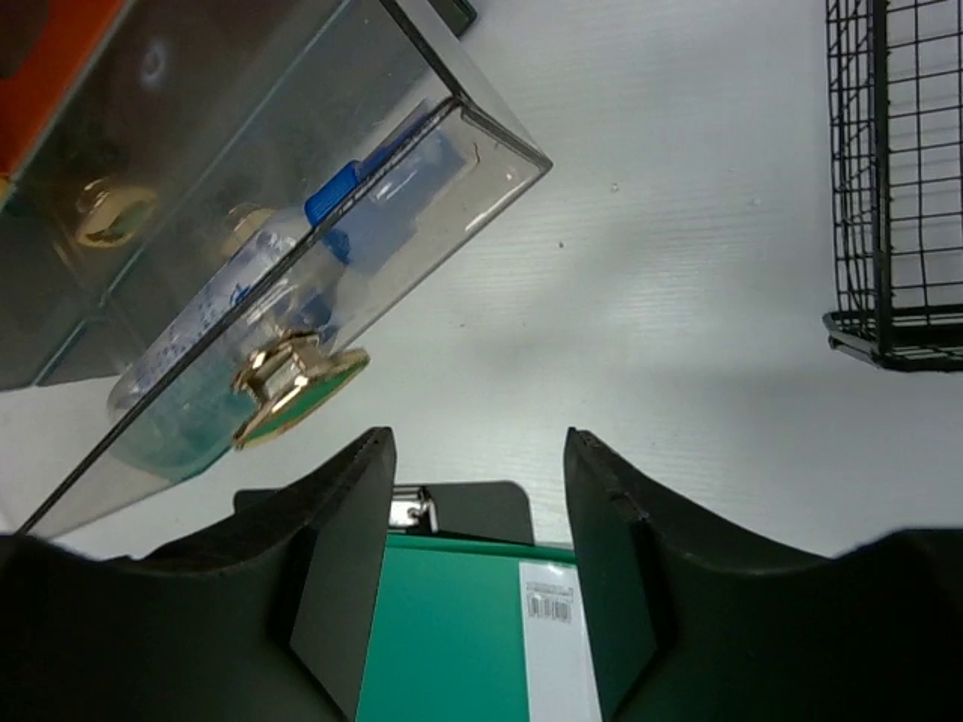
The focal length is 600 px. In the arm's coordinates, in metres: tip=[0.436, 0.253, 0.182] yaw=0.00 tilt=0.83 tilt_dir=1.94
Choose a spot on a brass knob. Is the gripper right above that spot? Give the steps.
Brass knob: at (289, 376)
Where the gripper would land: (603, 369)
Offset right in the image ≈ -0.040 m
Offset up in the image ≈ 0.017 m
Image right, in the arm's axes = (cos(yaw), sin(yaw)) = (cos(0.00), sin(0.00)) = (1.000, 0.000)
Image up, in the arm's axes = (-sin(yaw), cos(yaw)) = (0.000, 1.000)
Move = offset right × image right + offset up × image up = -0.040 × (1.000, 0.000) + 0.017 × (0.000, 1.000) = (-0.040, 0.017) m
New position = tip + move = (0.436, 0.253) + (-0.040, 0.017) = (0.396, 0.270) m
Distance to move = √((-0.040)² + 0.017²) = 0.043 m
Lined up (within 0.02 m)? 0.043 ≥ 0.02, so no
